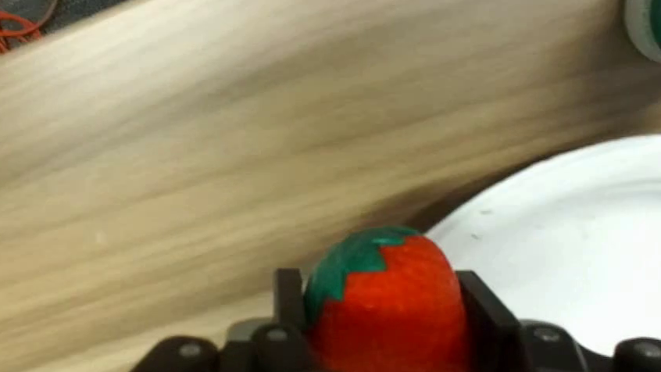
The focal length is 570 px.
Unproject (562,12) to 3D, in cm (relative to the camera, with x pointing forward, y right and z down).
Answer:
(20.7, 7.7, -5.8)

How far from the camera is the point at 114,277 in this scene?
0.219 metres

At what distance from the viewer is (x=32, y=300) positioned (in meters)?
0.219

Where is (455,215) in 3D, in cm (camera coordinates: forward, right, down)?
(19.9, 4.2, 1.0)

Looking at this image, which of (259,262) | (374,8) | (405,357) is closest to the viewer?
(405,357)

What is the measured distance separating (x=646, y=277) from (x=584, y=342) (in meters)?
0.035

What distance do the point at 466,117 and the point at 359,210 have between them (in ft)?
0.166

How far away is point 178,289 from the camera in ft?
0.732

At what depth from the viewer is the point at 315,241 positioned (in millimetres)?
222

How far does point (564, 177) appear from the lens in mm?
199

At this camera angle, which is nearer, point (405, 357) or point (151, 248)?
point (405, 357)

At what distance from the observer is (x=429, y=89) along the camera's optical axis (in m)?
0.210

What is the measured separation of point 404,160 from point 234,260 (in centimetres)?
7.5

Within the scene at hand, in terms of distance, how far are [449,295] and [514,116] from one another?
9.1 cm

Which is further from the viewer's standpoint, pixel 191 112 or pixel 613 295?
pixel 613 295

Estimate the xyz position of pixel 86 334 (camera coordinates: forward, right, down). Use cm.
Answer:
(22.5, -10.1, 6.2)

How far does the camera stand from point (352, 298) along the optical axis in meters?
0.147

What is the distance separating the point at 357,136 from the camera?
0.696ft

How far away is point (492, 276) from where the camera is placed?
0.752 ft

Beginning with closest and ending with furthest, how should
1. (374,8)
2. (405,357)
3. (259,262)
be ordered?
(405,357) → (374,8) → (259,262)

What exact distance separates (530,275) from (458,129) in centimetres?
6.6

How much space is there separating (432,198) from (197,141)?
0.090 meters

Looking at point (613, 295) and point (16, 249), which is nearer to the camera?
point (16, 249)
